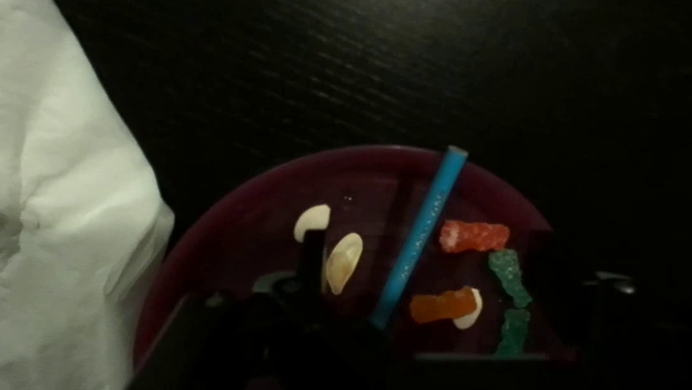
Q: How far does point 259,124 lie from the point of view of this shot (mm)?
A: 177 millimeters
Q: how far is it point 193,245 to point 169,135
In mm, please.
A: 43 millimeters
Q: How far away does point 396,163 sit from the point where this was shot (mm)?
A: 187 millimeters
Q: How far from the camera would you say point 169,135 is (mm)?
A: 173 millimeters
